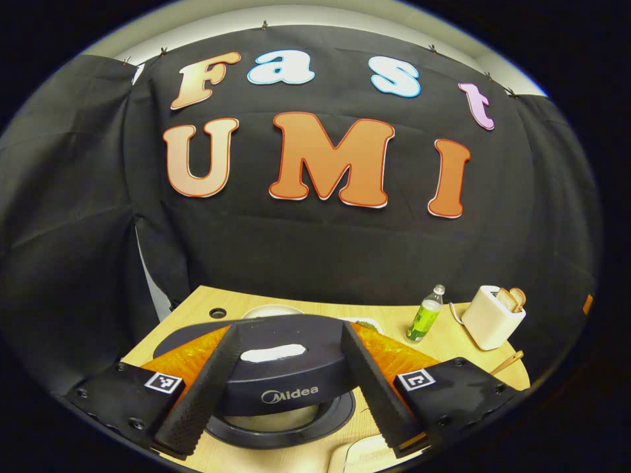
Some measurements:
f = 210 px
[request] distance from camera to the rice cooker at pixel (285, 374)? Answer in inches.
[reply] 3.8 in.
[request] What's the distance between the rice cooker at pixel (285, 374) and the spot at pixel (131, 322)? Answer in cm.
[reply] 109.7 cm.
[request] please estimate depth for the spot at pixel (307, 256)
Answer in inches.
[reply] 26.7 in.
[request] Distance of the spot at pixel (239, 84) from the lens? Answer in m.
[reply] 0.489 m.
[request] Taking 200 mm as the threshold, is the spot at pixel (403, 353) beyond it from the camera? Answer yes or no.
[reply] No.
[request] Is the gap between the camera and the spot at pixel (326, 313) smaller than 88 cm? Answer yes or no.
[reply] Yes.
